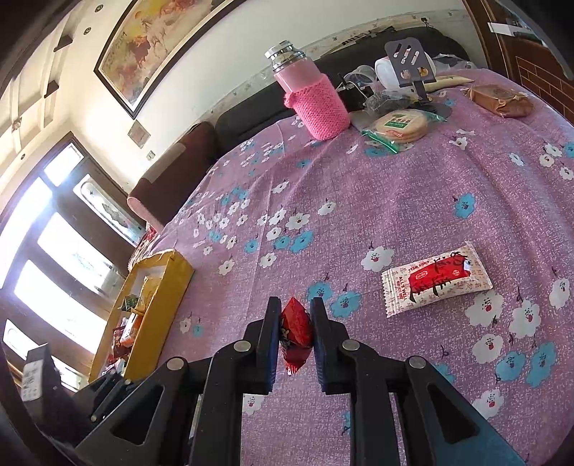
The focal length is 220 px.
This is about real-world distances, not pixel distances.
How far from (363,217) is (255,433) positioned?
206 millimetres

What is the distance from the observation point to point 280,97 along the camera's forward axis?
3.942 ft

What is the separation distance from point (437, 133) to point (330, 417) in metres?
0.298

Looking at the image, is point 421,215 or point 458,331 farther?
point 421,215

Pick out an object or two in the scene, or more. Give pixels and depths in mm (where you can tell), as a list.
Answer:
- brown packet (500, 100)
- phone stand (409, 66)
- pink-sleeved bottle (312, 97): 281 mm
- small red snack packet (295, 332): 98 mm

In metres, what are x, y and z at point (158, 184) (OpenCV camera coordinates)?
(-0.894, -0.417, 1.232)

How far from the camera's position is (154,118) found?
164.8 centimetres

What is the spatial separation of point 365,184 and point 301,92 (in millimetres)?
188

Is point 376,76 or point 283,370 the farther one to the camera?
point 376,76

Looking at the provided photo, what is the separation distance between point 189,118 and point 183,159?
0.613m

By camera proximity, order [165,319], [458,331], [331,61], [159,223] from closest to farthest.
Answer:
1. [458,331]
2. [165,319]
3. [331,61]
4. [159,223]

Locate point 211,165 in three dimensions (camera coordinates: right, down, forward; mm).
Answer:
(-645, -648, 1593)

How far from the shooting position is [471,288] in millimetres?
98

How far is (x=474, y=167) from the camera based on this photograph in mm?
144

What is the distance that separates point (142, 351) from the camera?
0.688 feet

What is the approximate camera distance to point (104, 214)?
230.3cm

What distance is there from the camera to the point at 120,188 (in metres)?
2.531

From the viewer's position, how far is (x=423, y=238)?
148 millimetres
